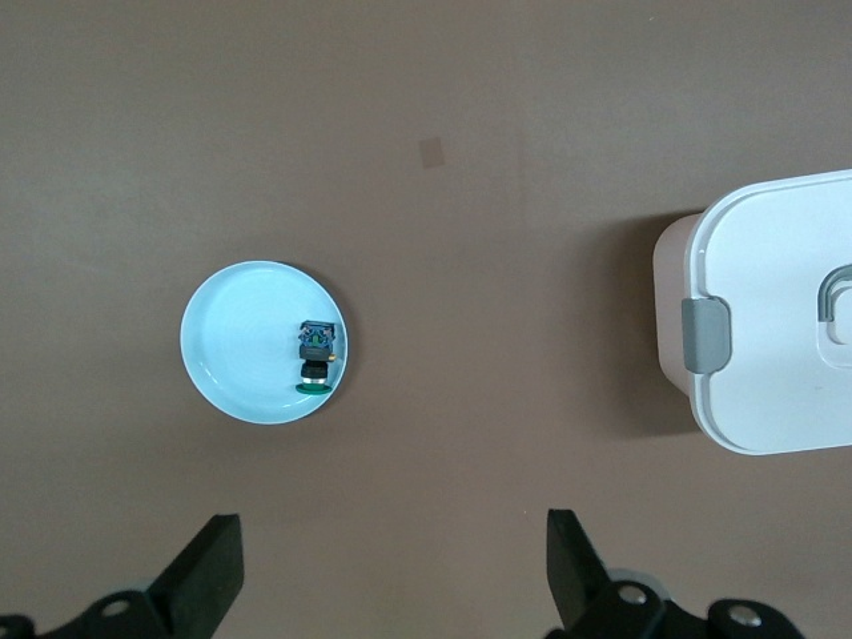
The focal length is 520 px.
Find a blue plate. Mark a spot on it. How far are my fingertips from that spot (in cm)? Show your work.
Where the fingertips would meet: at (397, 520), depth ≈ 16.4 cm
Blue plate: at (244, 316), depth ≈ 57.9 cm
Forward = object depth - fingertip depth = 57.9 - 16.4 = 41.5 cm
Right of the fingertips ≈ -19.9 cm
Down from the fingertips ≈ -7.2 cm
Straight-line distance = √(forward² + right² + down²) = √(41.5² + (-19.9)² + (-7.2)²) = 46.6 cm
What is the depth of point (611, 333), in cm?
58.6
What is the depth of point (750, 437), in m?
0.446
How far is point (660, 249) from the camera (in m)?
0.535
